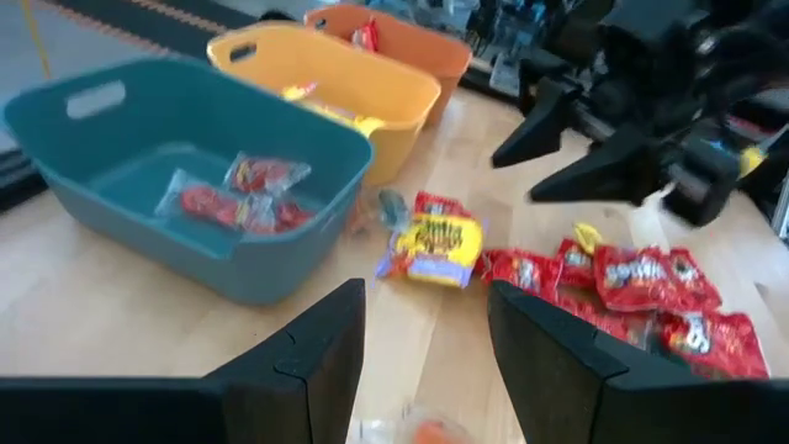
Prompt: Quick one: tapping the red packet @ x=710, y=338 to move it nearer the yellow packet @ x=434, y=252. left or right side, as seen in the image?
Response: right

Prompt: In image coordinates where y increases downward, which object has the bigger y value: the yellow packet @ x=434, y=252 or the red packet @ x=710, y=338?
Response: the red packet

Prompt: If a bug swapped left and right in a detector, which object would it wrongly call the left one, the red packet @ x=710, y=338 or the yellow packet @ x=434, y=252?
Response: the red packet

